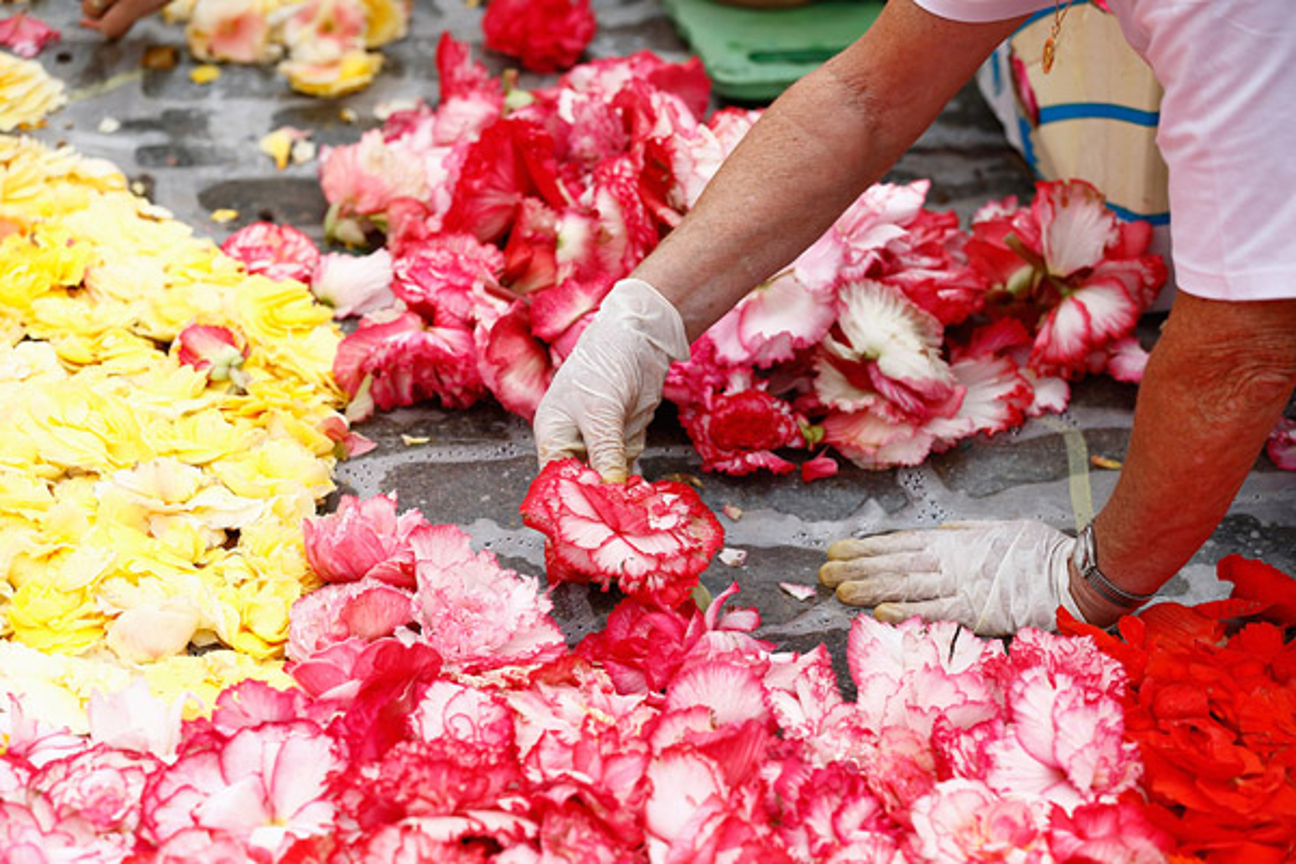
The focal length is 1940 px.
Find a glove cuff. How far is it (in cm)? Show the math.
Position in the image: (651, 316)
Endpoints: (616, 284), (687, 353)
Apparent size = √((687 − 616)² + (353 − 284)²) = 99 px
Actual size ≈ 7.0 cm
Distance from the camera = focal length × actual size / apparent size = 1940 × 7.0 / 99 = 137.2 cm
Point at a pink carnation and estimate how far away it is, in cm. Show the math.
Position in the image: (623, 532)
Endpoints: (523, 502), (709, 558)
Apparent size = √((709 − 523)² + (558 − 502)²) = 194 px
Actual size ≈ 12.6 cm
Distance from the camera = focal length × actual size / apparent size = 1940 × 12.6 / 194 = 126.0 cm
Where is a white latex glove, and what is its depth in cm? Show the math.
Position in the image: (957, 575)
Endpoints: (819, 571), (1070, 577)
Apparent size = √((1070 − 819)² + (577 − 571)²) = 251 px
Actual size ≈ 17.5 cm
Distance from the camera = focal length × actual size / apparent size = 1940 × 17.5 / 251 = 135.3 cm
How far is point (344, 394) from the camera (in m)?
1.520
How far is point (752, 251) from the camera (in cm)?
137.2
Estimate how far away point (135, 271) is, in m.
1.576
